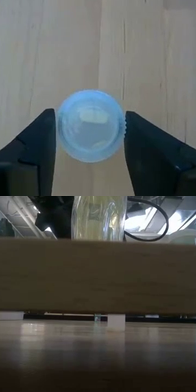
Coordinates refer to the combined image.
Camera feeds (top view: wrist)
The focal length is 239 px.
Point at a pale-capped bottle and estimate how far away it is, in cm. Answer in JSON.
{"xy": [90, 126], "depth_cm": 10.1}
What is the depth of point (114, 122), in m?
0.10
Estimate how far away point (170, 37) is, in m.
0.17
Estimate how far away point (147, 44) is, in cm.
17.4
